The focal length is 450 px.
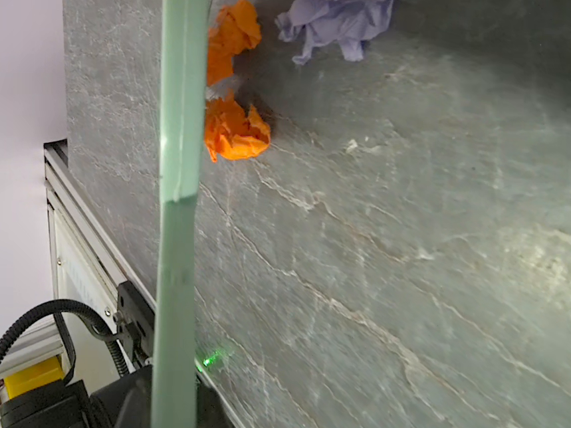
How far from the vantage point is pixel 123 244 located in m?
0.383

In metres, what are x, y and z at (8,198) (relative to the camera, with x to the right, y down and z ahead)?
(-0.343, -0.015, 0.496)

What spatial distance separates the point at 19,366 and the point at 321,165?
0.633 metres

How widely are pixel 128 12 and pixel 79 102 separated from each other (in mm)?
140

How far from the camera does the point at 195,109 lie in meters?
0.097

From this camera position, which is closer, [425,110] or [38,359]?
[425,110]

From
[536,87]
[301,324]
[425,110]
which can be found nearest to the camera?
[536,87]

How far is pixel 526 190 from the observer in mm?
149

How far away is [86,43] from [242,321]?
0.247m

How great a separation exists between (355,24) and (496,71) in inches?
1.82

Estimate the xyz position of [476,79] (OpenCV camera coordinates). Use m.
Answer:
(0.054, -0.038, 0.148)

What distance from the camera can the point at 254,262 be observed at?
0.818 feet

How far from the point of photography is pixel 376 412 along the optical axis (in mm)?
216

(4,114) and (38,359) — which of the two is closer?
(4,114)

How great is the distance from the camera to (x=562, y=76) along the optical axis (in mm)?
134

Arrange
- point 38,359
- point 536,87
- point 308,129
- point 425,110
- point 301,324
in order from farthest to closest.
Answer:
point 38,359
point 301,324
point 308,129
point 425,110
point 536,87

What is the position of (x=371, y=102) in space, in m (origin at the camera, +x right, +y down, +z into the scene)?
(0.029, -0.039, 0.173)

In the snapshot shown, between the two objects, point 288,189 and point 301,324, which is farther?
point 301,324

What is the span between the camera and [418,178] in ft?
0.557

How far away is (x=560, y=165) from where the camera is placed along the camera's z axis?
141mm

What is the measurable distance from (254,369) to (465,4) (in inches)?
8.19

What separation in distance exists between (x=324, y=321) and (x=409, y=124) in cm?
9.7

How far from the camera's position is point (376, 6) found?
0.159 meters
